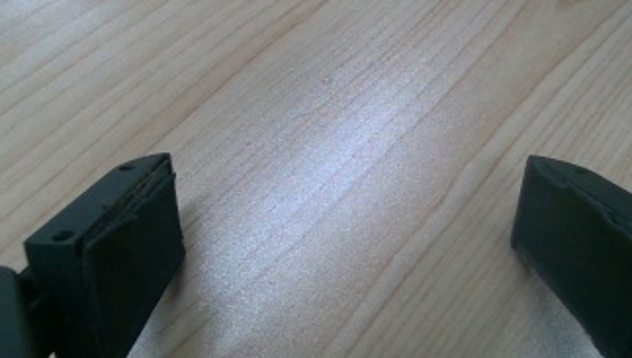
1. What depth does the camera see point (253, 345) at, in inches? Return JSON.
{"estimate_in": 3.6}
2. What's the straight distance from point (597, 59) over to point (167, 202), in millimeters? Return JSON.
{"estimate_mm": 130}
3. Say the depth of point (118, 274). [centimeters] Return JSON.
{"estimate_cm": 6.8}
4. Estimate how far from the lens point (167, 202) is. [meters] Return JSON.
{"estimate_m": 0.084}
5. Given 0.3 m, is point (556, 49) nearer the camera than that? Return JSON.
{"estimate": true}
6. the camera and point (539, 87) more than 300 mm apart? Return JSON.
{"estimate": false}
